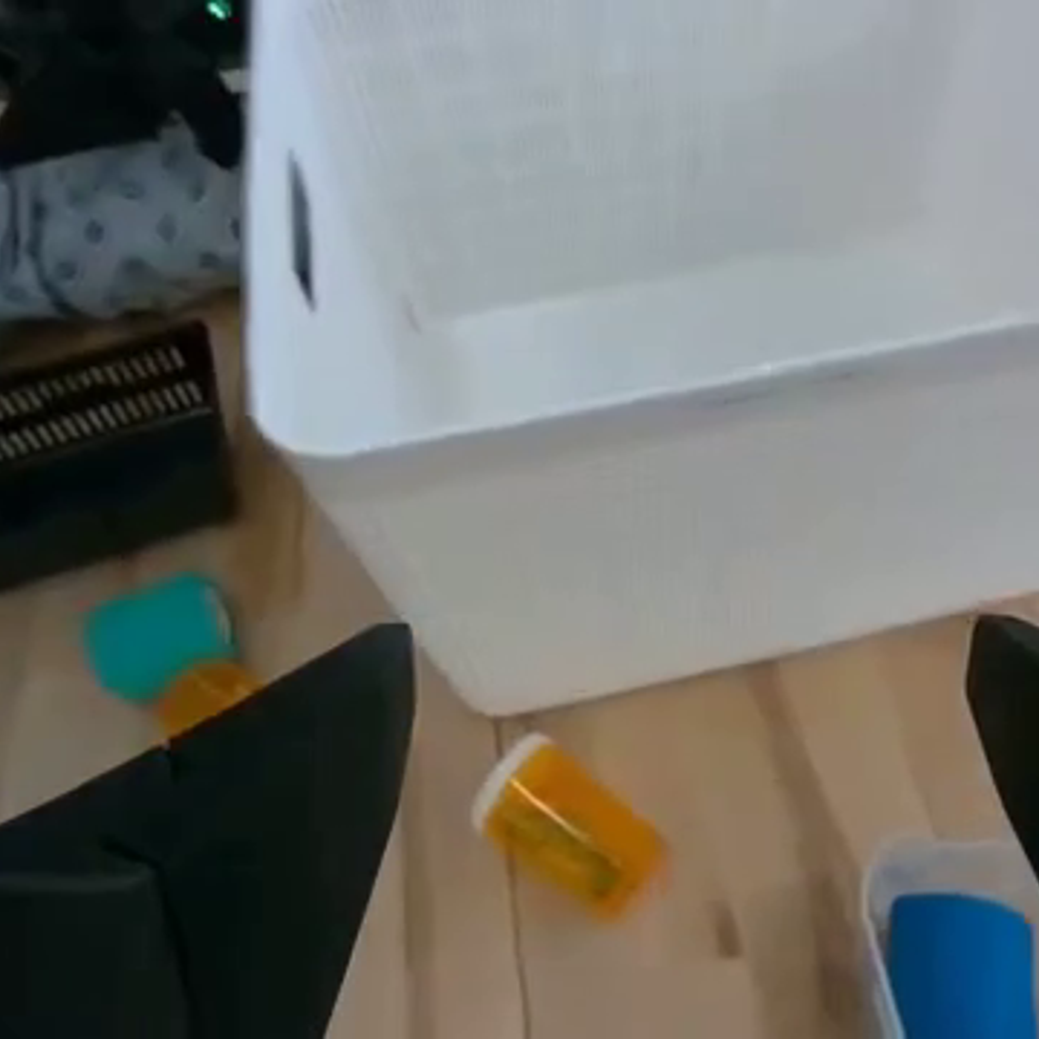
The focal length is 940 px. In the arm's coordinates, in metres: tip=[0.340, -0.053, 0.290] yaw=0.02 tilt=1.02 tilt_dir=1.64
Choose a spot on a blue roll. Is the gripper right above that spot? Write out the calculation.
Blue roll: pixel (962, 942)
Where the gripper would land: below the image
Error right in the image: about 0.088 m
Error up in the image: about 0.030 m
Image right, in the arm's axes = (cos(yaw), sin(yaw)) = (cos(0.02), sin(0.02)) = (1.000, 0.020)
Image up, in the arm's axes = (-sin(yaw), cos(yaw)) = (-0.020, 1.000)
Move = error right * image right + error up * image up = 0.088 * (1.000, 0.020) + 0.030 * (-0.020, 1.000) = (0.087, 0.032) m
Goal = tip + move = (0.340, -0.053) + (0.087, 0.032) = (0.427, -0.021) m
Length of the move = sqrt(0.087^2 + 0.032^2) = 0.093 m
Lined up (within 0.02 m)? 0.093 >= 0.02, so no
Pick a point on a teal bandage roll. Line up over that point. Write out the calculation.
Teal bandage roll: pixel (160, 630)
Where the gripper would land: below the image
Error right in the image: about -0.241 m
Error up in the image: about 0.162 m
Image right, in the arm's axes = (cos(yaw), sin(yaw)) = (cos(0.02), sin(0.02)) = (1.000, 0.020)
Image up, in the arm's axes = (-sin(yaw), cos(yaw)) = (-0.020, 1.000)
Move = error right * image right + error up * image up = -0.241 * (1.000, 0.020) + 0.162 * (-0.020, 1.000) = (-0.244, 0.157) m
Goal = tip + move = (0.340, -0.053) + (-0.244, 0.157) = (0.096, 0.104) m
Length of the move = sqrt((-0.244)^2 + 0.157^2) = 0.290 m
Lined up before moving (within 0.02 m)? 0.290 >= 0.02, so no
